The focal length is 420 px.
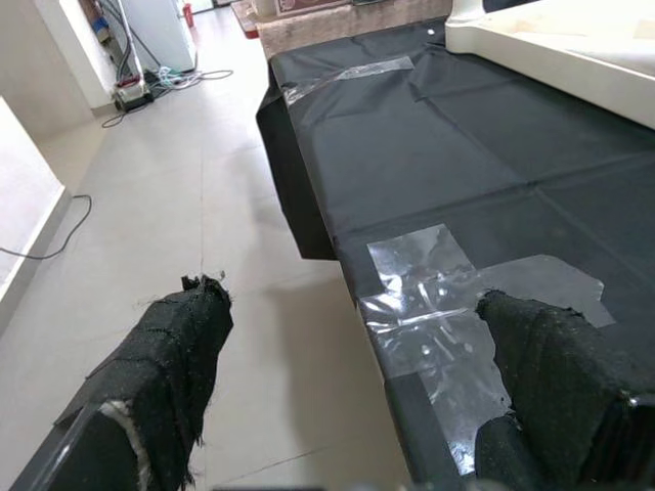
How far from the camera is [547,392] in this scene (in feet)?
0.25

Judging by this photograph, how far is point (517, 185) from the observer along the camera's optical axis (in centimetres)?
30.8

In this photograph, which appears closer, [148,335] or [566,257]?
[148,335]

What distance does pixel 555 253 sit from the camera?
0.25 metres

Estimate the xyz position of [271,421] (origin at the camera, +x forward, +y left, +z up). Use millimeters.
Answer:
(933, 134, -395)

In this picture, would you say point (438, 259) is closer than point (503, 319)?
No

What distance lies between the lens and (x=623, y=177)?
0.973ft

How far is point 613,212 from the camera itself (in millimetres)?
268

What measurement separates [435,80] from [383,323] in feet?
1.26

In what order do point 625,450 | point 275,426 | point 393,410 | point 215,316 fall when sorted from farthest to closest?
point 275,426 > point 393,410 > point 215,316 > point 625,450

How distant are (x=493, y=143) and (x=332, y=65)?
1.170 feet

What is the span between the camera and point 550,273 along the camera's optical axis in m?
0.23

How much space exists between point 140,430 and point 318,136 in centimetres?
40.3

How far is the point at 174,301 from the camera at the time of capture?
88mm

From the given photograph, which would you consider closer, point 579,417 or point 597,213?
point 579,417

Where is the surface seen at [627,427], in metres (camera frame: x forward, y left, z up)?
(0.060, -0.043, -0.026)

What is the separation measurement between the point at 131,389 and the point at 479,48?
2.029 feet

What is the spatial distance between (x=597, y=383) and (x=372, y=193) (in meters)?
0.28

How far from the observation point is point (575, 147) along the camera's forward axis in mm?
339

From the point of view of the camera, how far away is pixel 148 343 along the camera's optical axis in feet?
0.24

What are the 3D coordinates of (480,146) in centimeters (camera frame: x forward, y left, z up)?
(36.4, -13.1, 8.7)

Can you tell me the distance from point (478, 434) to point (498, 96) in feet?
1.41

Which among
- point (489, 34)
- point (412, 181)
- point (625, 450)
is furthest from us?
point (489, 34)
